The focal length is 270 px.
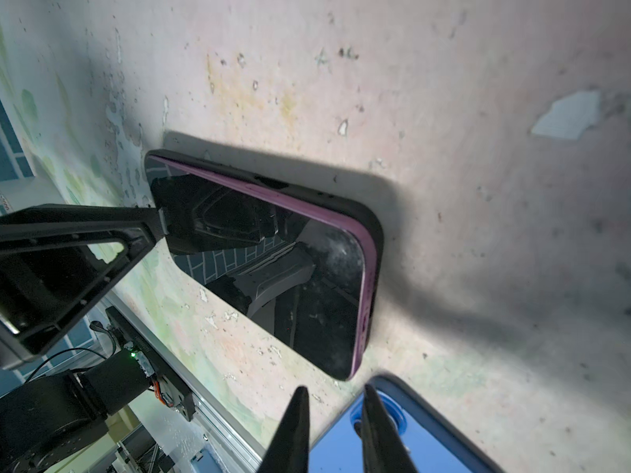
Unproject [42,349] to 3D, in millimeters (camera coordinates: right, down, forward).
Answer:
(-126, 49, 129)

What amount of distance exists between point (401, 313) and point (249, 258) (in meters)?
0.071

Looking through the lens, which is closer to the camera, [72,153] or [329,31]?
[329,31]

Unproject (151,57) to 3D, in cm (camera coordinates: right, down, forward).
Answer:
(-8.4, -8.6, 14.7)

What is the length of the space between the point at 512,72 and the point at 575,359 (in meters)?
0.078

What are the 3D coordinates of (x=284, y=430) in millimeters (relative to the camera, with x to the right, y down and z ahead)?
(-8, 50, 72)

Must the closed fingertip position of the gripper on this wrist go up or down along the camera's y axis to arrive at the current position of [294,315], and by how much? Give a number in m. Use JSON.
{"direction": "up", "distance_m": 0.021}

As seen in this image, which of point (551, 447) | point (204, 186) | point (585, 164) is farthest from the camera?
point (204, 186)

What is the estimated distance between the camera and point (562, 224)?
0.065 meters

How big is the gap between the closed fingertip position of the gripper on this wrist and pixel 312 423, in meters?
0.110

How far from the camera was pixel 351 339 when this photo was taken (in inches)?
4.01

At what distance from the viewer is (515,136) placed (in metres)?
0.066

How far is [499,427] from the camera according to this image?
0.312 ft

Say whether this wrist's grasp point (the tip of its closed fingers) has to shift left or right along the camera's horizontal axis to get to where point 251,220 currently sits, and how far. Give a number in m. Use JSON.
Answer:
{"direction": "left", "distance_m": 0.031}

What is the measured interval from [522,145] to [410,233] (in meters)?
0.038

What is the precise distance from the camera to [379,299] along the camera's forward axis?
11.0cm

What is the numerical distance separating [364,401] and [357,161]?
0.075 meters

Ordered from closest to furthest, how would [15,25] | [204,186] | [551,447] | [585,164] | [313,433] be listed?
[585,164] → [551,447] → [204,186] → [313,433] → [15,25]

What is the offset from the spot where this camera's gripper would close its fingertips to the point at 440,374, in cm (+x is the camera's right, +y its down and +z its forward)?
(4.6, -0.2, 1.1)

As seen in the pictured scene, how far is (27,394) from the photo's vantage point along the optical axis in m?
0.298

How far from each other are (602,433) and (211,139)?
0.185 metres

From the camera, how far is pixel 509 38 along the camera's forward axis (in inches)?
2.40

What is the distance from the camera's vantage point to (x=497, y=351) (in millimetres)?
86

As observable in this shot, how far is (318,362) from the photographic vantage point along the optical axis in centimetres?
12.0

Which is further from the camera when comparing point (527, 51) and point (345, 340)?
point (345, 340)

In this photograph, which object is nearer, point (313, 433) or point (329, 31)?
point (329, 31)

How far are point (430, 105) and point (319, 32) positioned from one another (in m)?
0.043
